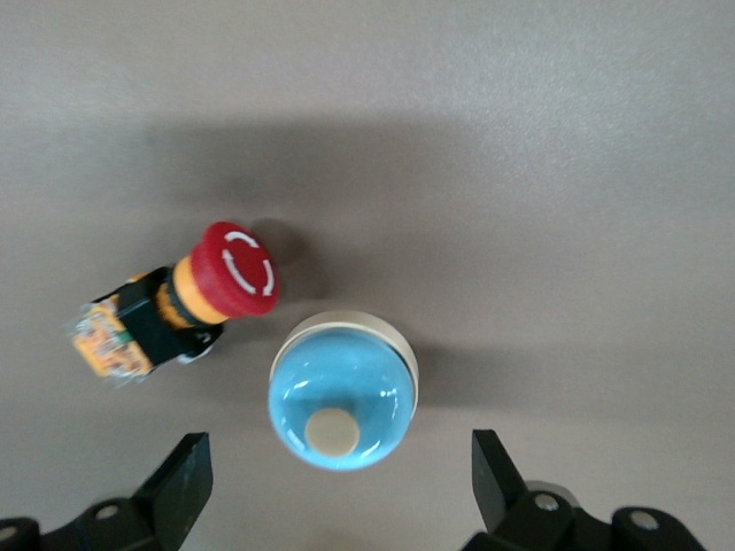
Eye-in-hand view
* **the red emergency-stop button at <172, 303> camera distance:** 0.164 metres
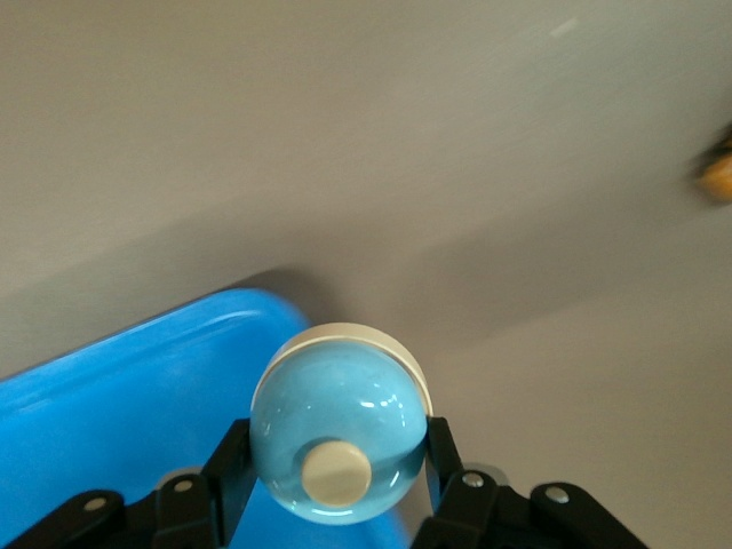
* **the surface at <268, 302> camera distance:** 0.230 metres
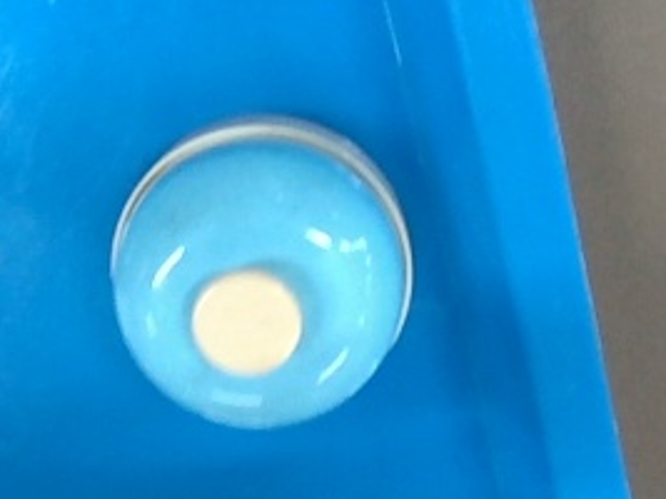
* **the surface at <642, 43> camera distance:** 0.201 metres
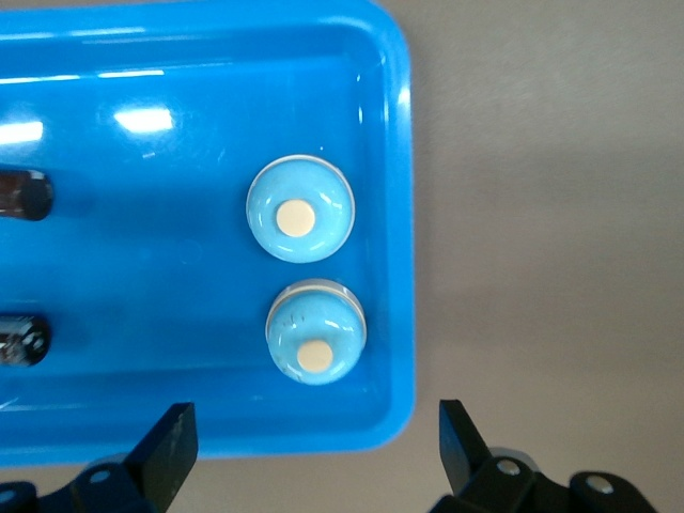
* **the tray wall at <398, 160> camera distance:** 0.217 metres
